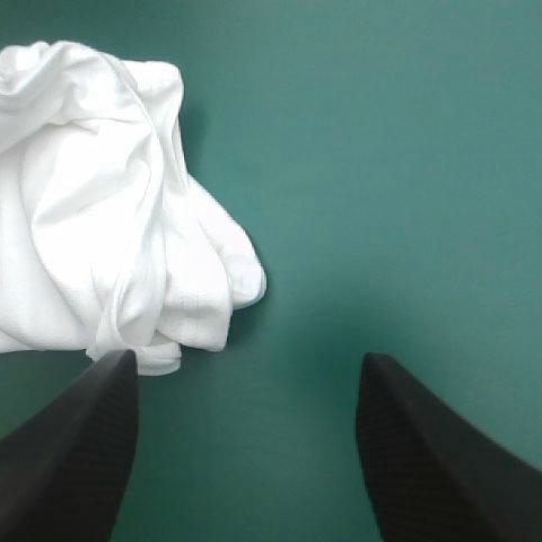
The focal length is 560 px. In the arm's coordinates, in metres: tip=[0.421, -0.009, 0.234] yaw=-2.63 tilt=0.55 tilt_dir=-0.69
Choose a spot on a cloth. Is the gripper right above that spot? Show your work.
Cloth: pixel (47, 223)
Going straight down, the gripper lands at: (310, 358)
Offset right in the picture ≈ -0.118 m
Offset up in the picture ≈ 0.061 m
Picture right, in the arm's axes = (cos(yaw), sin(yaw)) = (cos(-2.63), sin(-2.63)) = (-0.872, -0.490)
Picture up, in the arm's axes = (-sin(yaw), cos(yaw)) = (0.490, -0.872)
Move = offset right * picture right + offset up * picture up = -0.118 * (-0.872, -0.490) + 0.061 * (0.490, -0.872) = (0.133, 0.005) m
Goal = tip + move = (0.421, -0.009) + (0.133, 0.005) = (0.554, -0.004) m
Distance to move = sqrt(0.133^2 + 0.005^2) = 0.133 m
Lined up (within 0.02 m)? 0.133 >= 0.02, so no
